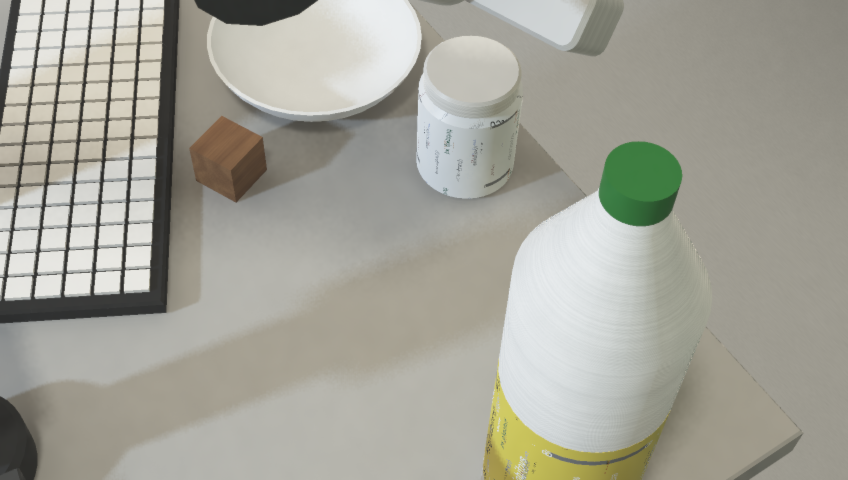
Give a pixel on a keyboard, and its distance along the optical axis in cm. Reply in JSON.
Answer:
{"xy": [86, 158], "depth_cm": 82.7}

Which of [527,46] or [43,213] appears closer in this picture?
[43,213]

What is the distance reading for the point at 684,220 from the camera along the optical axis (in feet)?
6.089

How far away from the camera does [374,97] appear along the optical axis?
32.89 inches

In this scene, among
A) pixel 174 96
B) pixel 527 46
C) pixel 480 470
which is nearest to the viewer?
pixel 480 470

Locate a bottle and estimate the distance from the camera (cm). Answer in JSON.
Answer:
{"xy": [598, 329], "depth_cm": 48.2}

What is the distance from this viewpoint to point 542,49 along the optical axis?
2.071 meters

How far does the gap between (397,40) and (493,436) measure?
387 millimetres

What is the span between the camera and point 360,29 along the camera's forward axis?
920 mm

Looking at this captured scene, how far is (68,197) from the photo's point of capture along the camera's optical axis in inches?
31.74

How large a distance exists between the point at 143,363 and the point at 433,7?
4.846ft

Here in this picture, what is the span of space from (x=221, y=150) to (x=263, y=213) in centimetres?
5.3

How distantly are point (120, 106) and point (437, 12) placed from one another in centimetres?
132.4

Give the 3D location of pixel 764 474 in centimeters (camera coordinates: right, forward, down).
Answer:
(46.6, 160.3, 32.1)

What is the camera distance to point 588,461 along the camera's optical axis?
1.838ft

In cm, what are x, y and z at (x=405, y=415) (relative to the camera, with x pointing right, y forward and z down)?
(-1.2, 73.4, 11.0)

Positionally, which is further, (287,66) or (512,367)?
(287,66)

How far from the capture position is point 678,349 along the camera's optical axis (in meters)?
0.493

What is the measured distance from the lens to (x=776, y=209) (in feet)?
6.147
